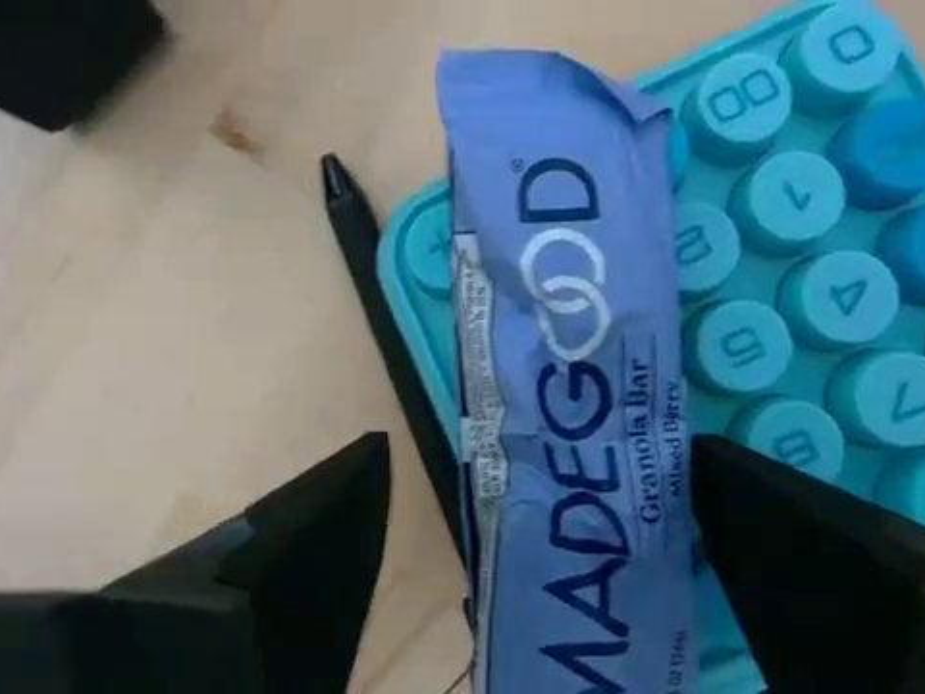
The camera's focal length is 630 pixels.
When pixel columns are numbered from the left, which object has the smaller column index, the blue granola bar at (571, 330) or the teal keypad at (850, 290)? the blue granola bar
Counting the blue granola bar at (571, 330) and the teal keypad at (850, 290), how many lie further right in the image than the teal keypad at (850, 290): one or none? none
